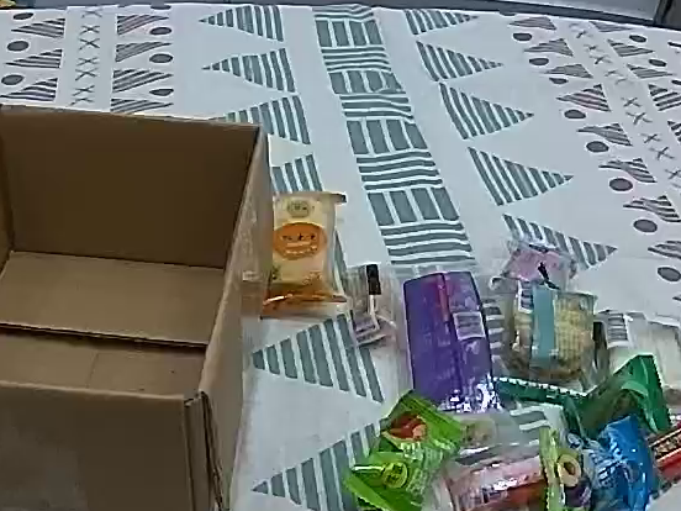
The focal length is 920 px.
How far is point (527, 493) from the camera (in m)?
0.421
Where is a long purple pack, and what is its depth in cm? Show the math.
Location: (443, 305)
Edge pixels: (410, 353), (488, 338)
Span in the image = √((488 − 410)² + (353 − 338)²) = 79 px
True span ≈ 4.1 cm
Distance from the camera = focal length × true span / span in the image = 920 × 4.1 / 79 = 47.7 cm
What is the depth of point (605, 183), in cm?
63.1
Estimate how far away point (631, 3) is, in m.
1.777
